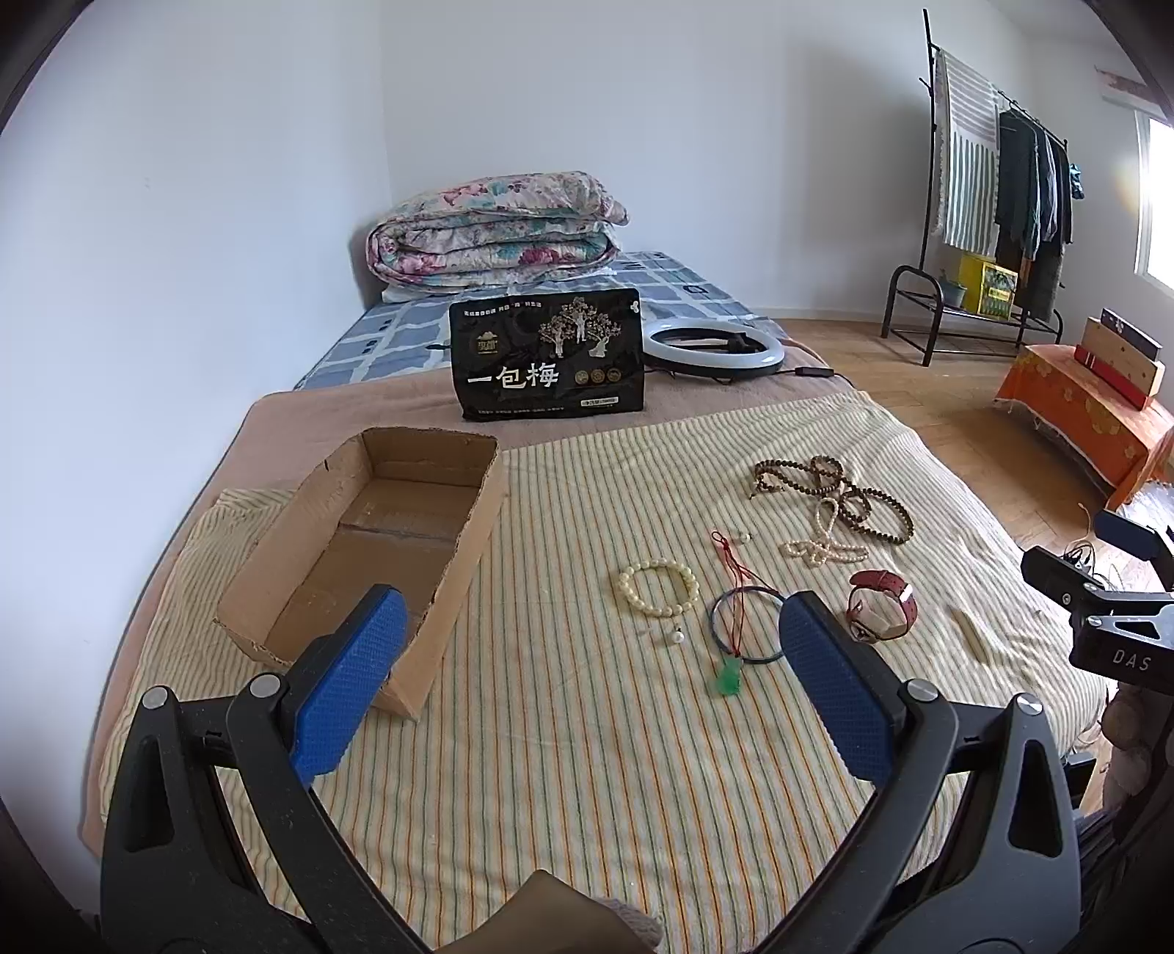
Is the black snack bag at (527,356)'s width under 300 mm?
yep
